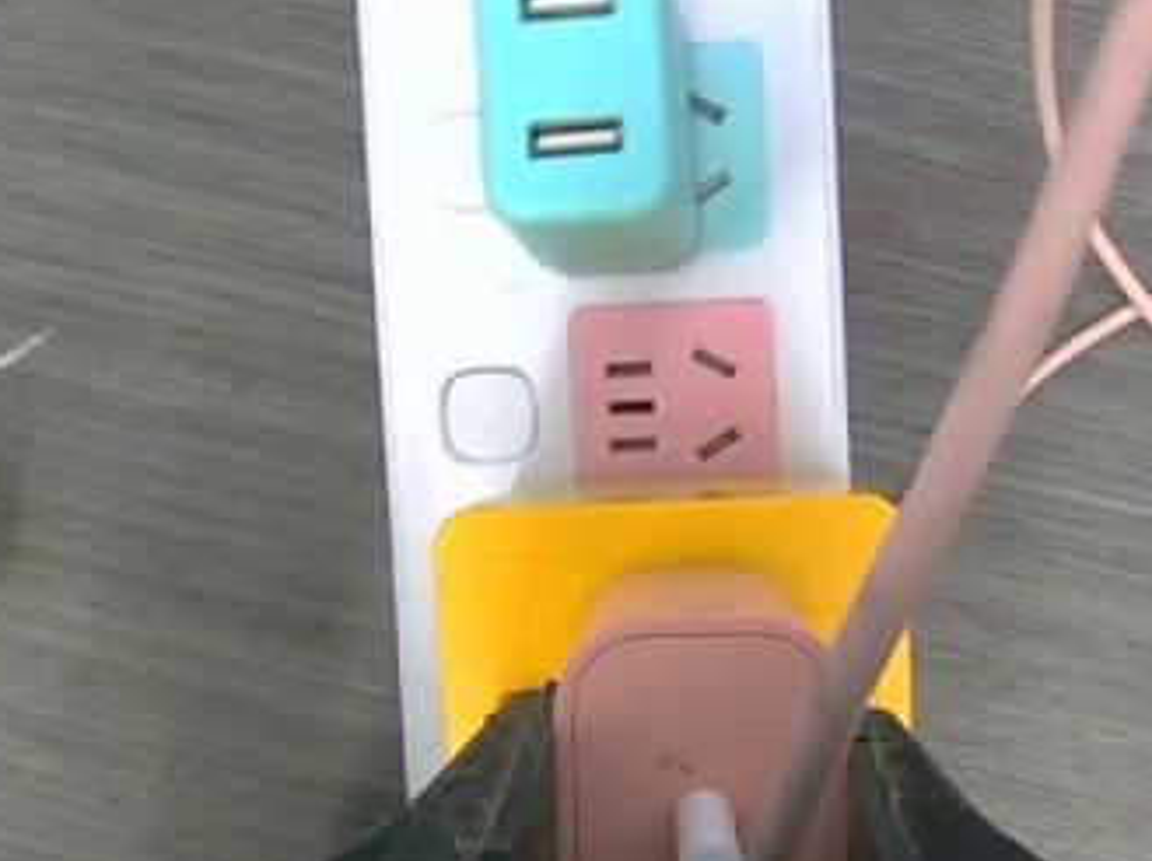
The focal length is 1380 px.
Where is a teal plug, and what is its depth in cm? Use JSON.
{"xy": [583, 57], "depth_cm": 18.0}
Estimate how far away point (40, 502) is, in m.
0.260
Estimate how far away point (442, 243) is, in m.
0.226
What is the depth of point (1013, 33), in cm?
25.3
